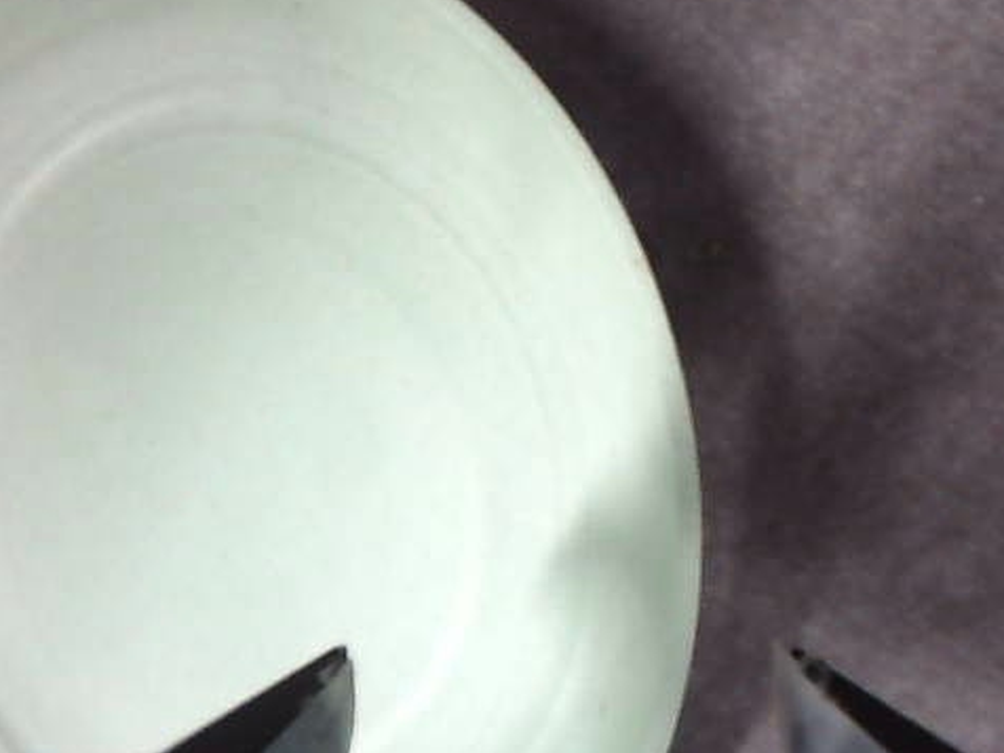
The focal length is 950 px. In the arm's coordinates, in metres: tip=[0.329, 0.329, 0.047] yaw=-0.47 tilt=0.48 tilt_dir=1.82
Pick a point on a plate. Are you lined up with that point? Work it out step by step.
Plate: at (285, 363)
Where the gripper would land: (610, 653)
Error right in the picture ≈ -0.064 m
Error up in the picture ≈ 0.047 m
Picture right, in the arm's axes = (cos(yaw), sin(yaw)) = (cos(-0.47), sin(-0.47)) = (0.892, -0.453)
Picture up, in the arm's axes = (-sin(yaw), cos(yaw)) = (0.453, 0.892)
Move = error right × picture right + error up × picture up = -0.064 × (0.892, -0.453) + 0.047 × (0.453, 0.892) = (-0.036, 0.071) m
Target = tip + move = (0.329, 0.329) + (-0.036, 0.071) = (0.293, 0.400) m
Distance to move = √((-0.036)² + 0.071²) = 0.080 m
Lined up (within 0.02 m)? 0.080 ≥ 0.02, so no
